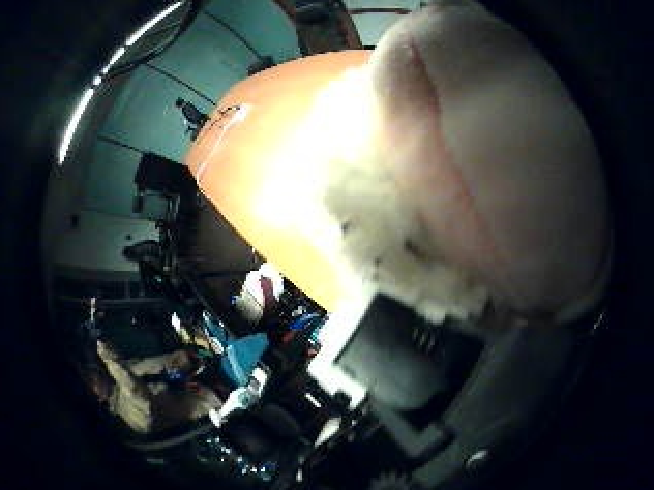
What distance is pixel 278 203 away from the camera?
60.9 cm

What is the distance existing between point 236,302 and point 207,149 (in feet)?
4.51

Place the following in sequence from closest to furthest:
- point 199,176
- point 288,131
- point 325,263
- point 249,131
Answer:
point 325,263 < point 288,131 < point 249,131 < point 199,176

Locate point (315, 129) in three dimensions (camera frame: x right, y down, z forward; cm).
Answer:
(-4.9, -50.4, 57.5)

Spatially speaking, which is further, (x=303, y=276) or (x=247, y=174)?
(x=247, y=174)

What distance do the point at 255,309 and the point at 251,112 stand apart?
1467 millimetres

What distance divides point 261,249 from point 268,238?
54 millimetres

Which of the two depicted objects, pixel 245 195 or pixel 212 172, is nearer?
pixel 245 195

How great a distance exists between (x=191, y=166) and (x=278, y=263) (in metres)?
1.58

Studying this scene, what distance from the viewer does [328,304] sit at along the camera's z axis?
1.637 feet

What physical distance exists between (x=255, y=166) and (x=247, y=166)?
0.07m

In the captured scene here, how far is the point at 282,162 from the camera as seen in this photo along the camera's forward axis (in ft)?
2.05

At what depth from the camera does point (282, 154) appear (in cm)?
63.0

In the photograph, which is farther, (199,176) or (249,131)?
(199,176)

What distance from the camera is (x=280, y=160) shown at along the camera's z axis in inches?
24.81

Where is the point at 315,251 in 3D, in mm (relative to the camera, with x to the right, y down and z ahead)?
(-39, 21, 530)

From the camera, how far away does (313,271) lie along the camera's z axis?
527 millimetres

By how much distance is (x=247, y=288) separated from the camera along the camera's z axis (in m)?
1.16

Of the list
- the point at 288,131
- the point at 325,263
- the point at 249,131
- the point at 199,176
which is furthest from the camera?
the point at 199,176

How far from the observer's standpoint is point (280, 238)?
589mm

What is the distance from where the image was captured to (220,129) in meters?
0.97

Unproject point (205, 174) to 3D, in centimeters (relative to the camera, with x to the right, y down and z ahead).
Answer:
(-93.2, -53.8, 93.3)

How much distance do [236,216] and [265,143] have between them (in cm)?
40.7
